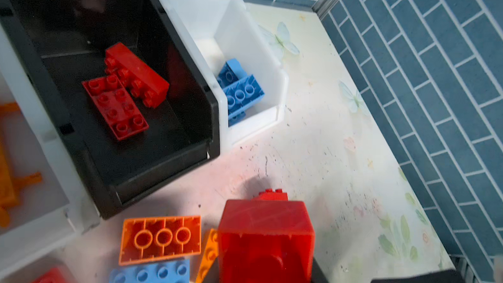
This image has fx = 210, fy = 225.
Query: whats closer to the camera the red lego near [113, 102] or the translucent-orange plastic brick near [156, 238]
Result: The translucent-orange plastic brick.
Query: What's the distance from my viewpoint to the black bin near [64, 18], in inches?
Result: 7.8 inches.
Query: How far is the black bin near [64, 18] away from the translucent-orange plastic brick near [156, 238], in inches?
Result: 8.1 inches.
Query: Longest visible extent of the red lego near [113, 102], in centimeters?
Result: 6.5 centimeters.
